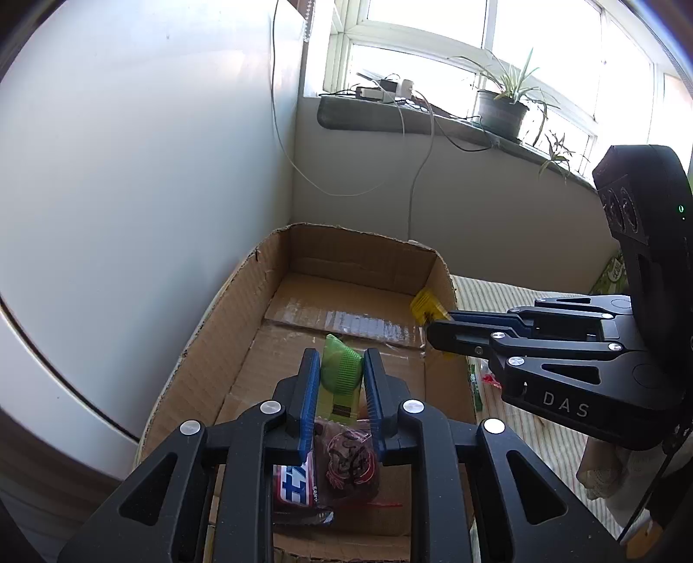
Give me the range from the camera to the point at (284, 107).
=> About 0.41m from the camera.
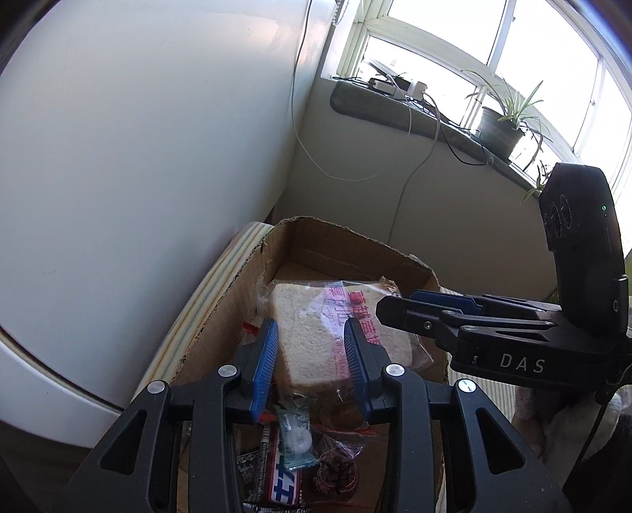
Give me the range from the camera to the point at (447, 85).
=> About 0.86m from the camera.
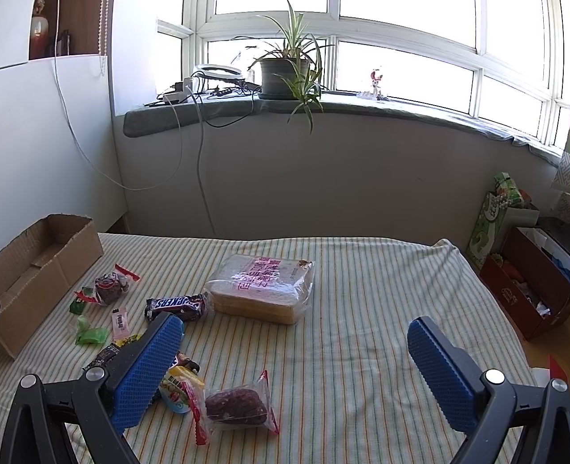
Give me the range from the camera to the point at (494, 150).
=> About 0.63m from the camera.
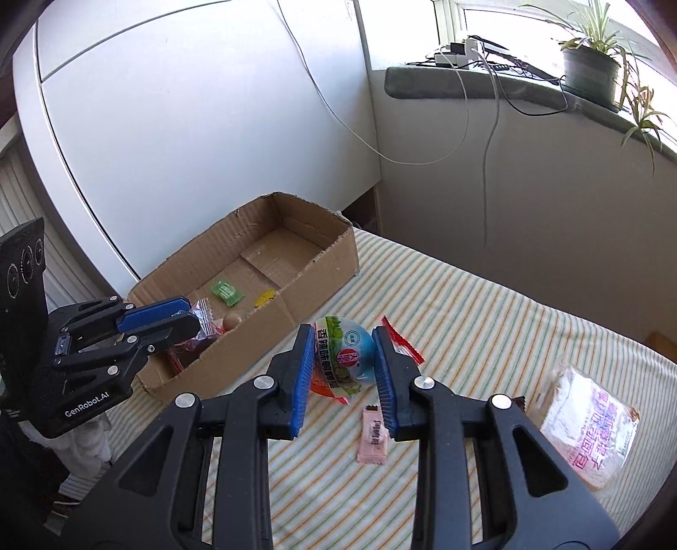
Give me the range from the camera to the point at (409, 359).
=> About 0.09m from the camera.
